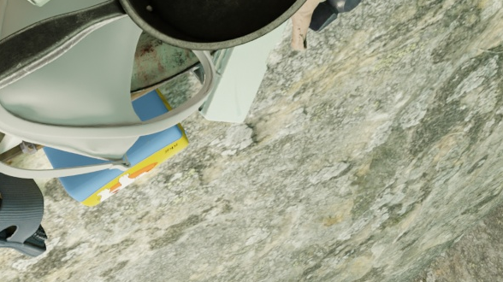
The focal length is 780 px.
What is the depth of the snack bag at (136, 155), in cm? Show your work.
Edge pixels: (64, 190), (182, 126)
Physical span ≈ 17.3 cm
Span in pixels = √((182 − 64)² + (190 − 126)²) = 134 px
Depth = focal length × physical span / span in pixels = 780 × 17.3 / 134 = 100.7 cm
